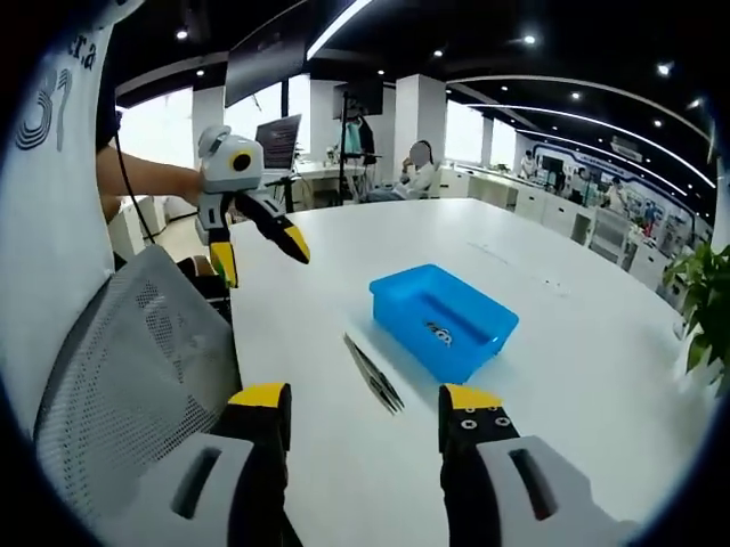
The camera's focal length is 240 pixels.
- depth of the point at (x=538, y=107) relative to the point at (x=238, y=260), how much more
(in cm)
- About 254.9 centimeters.
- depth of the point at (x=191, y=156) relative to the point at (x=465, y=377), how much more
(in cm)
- About 268.0 centimeters.
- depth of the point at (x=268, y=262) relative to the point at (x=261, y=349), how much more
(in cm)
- About 19.4 centimeters.
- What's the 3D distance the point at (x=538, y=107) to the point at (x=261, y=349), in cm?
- About 584.2 centimeters.
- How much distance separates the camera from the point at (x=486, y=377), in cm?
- About 24.1 centimeters.
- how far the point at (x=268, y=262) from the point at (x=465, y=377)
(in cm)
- About 41.4 centimeters.
